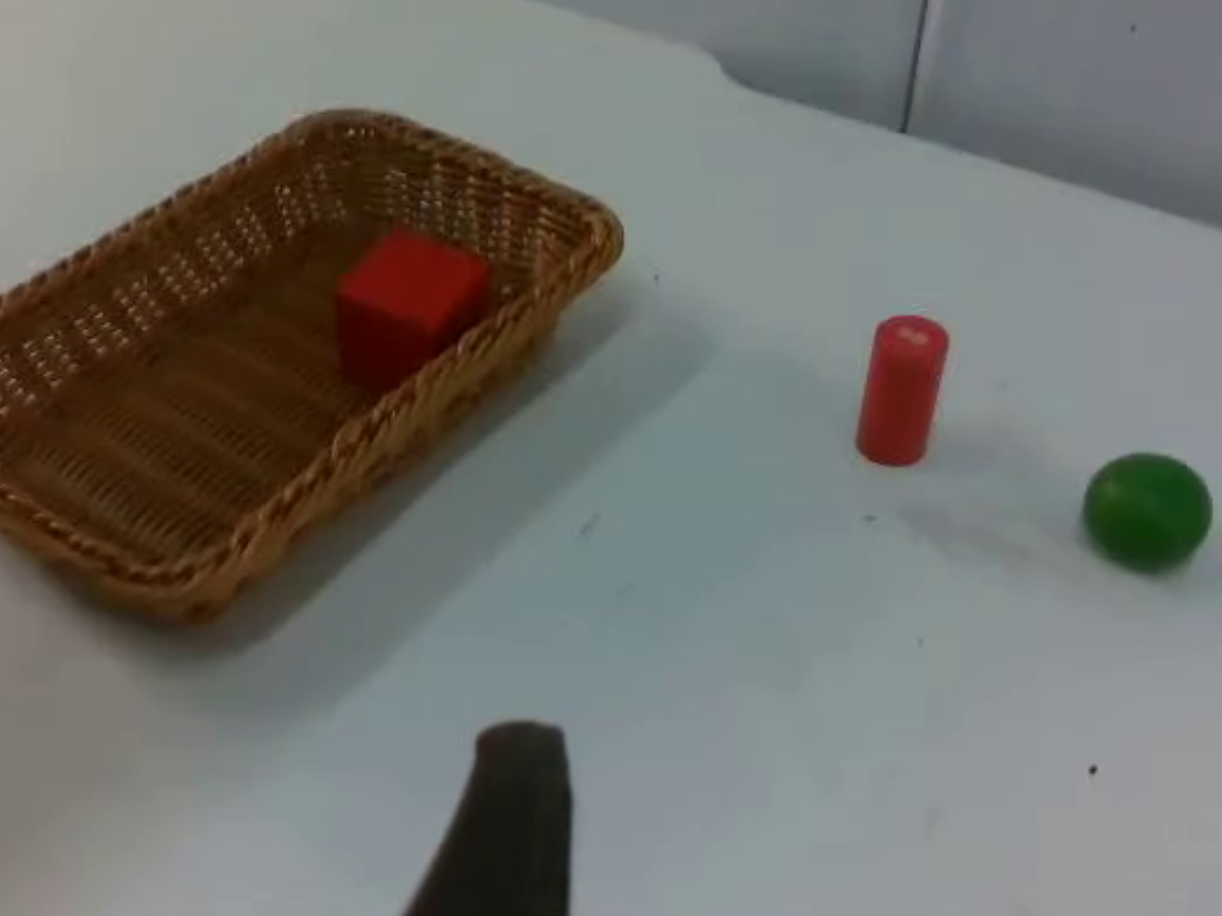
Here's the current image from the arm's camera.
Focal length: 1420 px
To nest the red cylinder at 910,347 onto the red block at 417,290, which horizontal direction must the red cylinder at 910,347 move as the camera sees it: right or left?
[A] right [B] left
B
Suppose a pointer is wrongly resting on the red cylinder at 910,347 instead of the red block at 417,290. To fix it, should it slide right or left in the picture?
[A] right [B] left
B
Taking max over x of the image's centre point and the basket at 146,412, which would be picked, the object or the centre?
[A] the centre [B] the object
A
